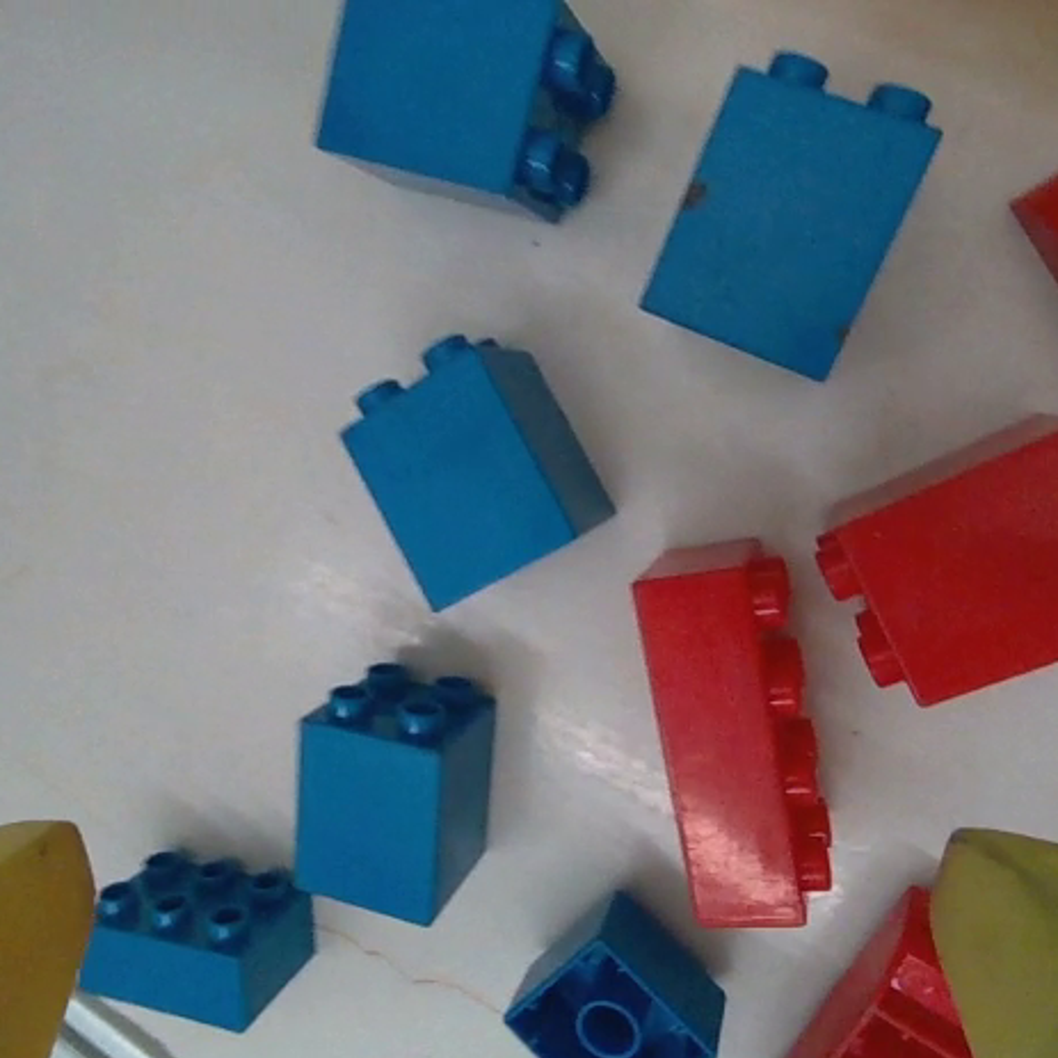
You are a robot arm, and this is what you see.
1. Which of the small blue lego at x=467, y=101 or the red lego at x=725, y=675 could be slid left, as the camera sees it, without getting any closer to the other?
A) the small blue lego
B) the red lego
A) the small blue lego
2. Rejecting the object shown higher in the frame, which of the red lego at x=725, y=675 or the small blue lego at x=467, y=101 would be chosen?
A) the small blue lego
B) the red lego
B) the red lego
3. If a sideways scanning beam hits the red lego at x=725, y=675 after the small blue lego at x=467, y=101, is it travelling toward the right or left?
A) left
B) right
B) right
